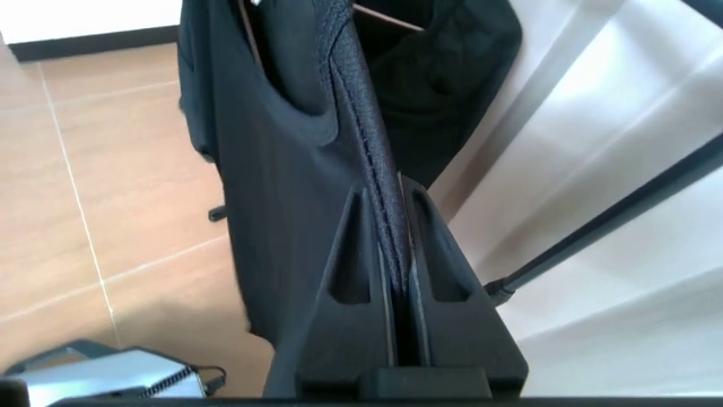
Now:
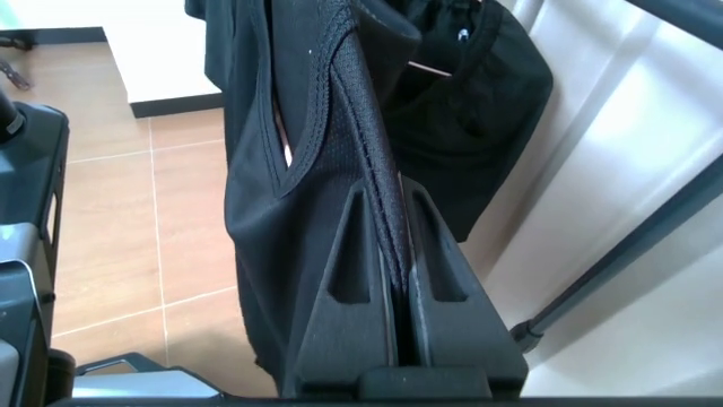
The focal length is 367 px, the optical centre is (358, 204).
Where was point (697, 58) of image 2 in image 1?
[666, 18]
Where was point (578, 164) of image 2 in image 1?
[541, 120]
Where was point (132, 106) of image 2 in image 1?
[12, 49]
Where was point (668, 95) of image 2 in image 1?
[633, 54]
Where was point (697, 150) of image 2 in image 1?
[653, 109]
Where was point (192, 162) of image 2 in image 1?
[106, 116]
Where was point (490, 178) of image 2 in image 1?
[455, 135]
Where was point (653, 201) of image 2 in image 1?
[607, 155]
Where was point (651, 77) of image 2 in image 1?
[620, 35]
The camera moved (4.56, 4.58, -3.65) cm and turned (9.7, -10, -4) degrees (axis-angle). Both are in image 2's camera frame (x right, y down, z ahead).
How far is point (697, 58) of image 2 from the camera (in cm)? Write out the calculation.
Same point in image 1: (666, 18)
Lens distortion: small
Corrected for the turn = (666, 18) rotated by (-9.7, 10, 4) degrees = (778, 90)
Shift in x = 778 - 697 = 81 px
Pixels from centre = 778 - 358 = 420 px
Depth = (focal length × move right - pixels from centre × move ahead) / shift = (367 × 4.56 - 420 × (-3.65)) / 81 = (1673.52 - (-1533)) / 81 = 3206.52 / 81 = 39.6 cm
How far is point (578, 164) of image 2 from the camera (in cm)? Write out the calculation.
Same point in image 1: (541, 120)
Lens distortion: small
Corrected for the turn = (541, 120) rotated by (-9.7, 10, 4) degrees = (628, 194)
Shift in x = 628 - 578 = 50 px
Pixels from centre = 628 - 358 = 270 px
Depth = (focal length × move right - pixels from centre × move ahead) / shift = (367 × 4.56 - 270 × (-3.65)) / 50 = (1673.52 - (-985.5)) / 50 = 2659.02 / 50 = 53.2 cm
